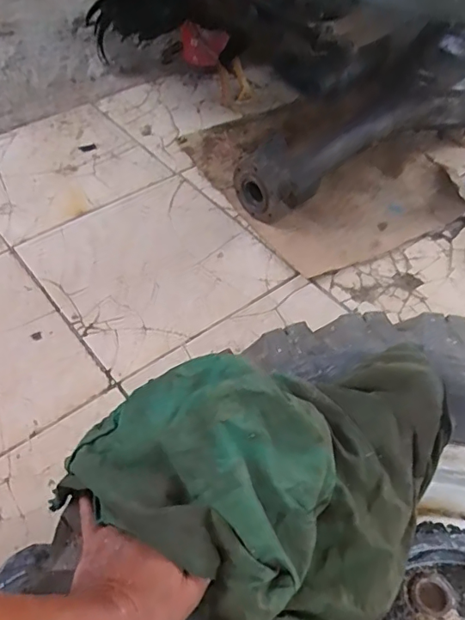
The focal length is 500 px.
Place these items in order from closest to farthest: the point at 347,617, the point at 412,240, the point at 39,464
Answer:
the point at 347,617 → the point at 39,464 → the point at 412,240

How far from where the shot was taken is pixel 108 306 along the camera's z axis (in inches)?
34.94

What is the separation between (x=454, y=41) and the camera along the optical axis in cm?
120.9

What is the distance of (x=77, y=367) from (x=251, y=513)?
490 millimetres

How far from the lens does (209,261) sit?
0.967 metres

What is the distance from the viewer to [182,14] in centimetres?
108.1

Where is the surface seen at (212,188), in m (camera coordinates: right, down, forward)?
(-0.045, -0.265, 1.115)

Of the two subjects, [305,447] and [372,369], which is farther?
[372,369]

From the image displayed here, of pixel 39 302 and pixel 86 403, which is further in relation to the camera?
pixel 39 302

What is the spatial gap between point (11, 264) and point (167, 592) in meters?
0.751

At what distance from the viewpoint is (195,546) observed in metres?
0.399

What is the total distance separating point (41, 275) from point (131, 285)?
17.2cm

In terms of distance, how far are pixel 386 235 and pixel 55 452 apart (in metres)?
0.735

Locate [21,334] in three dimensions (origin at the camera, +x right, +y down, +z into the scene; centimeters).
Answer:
(-36.0, 4.2, 84.1)

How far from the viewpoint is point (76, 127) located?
125.5 cm

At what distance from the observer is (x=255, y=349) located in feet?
2.003

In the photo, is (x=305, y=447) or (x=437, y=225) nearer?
(x=305, y=447)

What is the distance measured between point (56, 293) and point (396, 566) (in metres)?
0.704

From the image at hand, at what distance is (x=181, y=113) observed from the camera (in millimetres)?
1303

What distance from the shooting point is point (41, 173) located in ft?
3.698

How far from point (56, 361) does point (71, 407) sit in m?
0.097

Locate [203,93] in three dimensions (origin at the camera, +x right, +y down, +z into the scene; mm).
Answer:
(-80, -579, 1370)

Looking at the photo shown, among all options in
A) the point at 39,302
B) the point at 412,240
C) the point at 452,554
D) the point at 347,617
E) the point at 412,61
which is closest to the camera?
the point at 347,617
